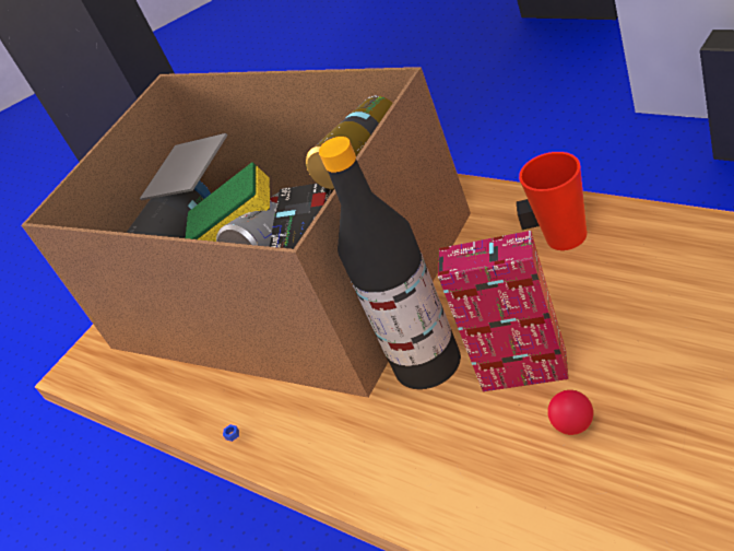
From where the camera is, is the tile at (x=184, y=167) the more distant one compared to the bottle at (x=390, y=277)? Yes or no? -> Yes
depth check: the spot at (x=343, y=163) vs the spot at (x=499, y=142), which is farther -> The spot at (x=499, y=142)
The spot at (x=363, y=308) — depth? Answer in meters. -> ~1.047 m
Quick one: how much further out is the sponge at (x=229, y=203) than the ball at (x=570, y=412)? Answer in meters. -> ~0.193 m
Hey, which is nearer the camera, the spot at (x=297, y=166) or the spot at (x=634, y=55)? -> The spot at (x=297, y=166)
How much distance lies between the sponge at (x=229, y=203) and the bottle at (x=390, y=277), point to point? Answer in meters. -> ~0.260 m
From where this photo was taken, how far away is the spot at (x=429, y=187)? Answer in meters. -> ~1.146 m
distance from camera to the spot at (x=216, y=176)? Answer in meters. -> ~1.418 m
